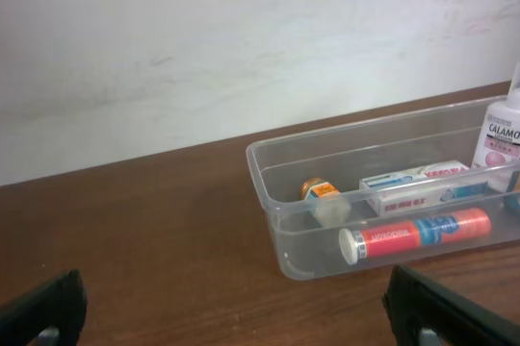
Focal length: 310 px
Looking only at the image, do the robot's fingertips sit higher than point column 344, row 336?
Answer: yes
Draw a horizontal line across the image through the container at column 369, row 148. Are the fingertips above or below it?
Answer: below
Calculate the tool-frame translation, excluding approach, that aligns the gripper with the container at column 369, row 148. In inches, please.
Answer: right 6.0 inches; down 2.5 inches
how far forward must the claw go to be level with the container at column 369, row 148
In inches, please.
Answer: 10.8 inches
